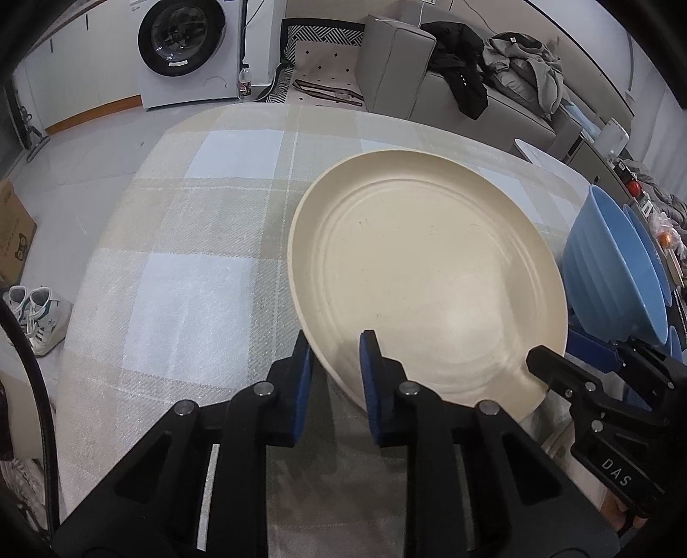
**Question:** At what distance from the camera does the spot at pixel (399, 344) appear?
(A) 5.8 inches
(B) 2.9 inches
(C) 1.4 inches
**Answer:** A

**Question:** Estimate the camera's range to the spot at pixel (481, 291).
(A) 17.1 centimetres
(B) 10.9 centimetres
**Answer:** A

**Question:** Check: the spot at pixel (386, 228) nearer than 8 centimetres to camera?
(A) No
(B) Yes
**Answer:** A

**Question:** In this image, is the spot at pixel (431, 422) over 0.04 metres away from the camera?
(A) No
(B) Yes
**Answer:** B

